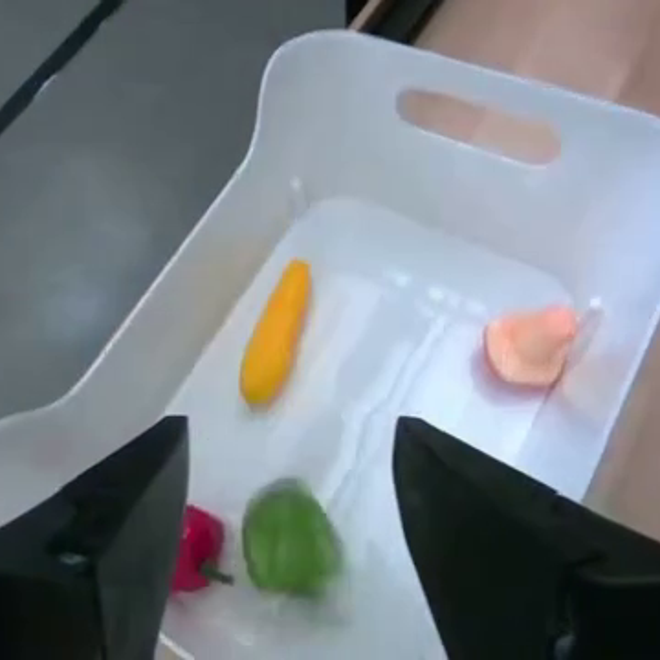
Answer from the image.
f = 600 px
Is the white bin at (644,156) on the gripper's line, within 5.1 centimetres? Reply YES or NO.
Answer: NO.
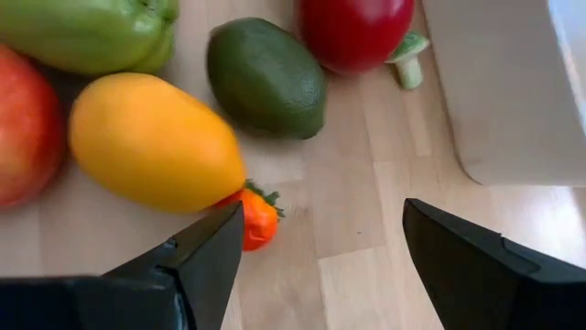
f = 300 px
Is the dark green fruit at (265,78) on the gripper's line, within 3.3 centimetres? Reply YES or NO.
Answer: NO.
